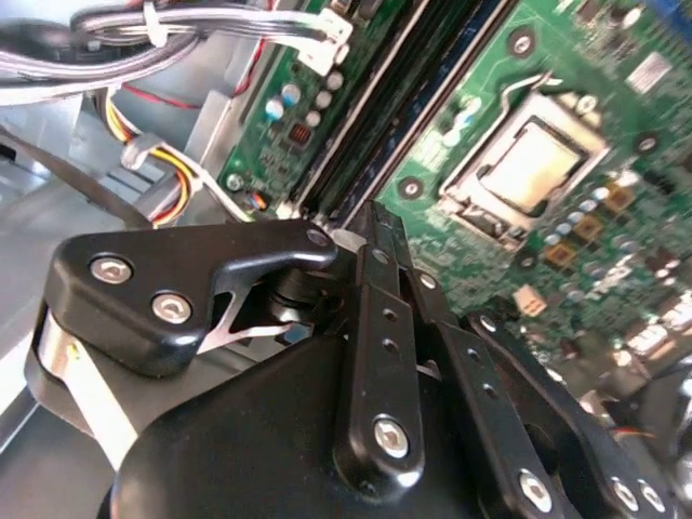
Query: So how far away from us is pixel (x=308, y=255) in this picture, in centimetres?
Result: 11.3 cm
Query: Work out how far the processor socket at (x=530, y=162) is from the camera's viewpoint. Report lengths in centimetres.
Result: 19.3 cm
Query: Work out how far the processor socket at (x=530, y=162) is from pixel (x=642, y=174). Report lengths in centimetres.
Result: 5.6 cm
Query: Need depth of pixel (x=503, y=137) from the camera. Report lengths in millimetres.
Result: 188 mm
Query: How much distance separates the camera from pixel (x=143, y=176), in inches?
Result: 8.4 in
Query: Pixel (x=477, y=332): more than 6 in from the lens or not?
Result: Nope
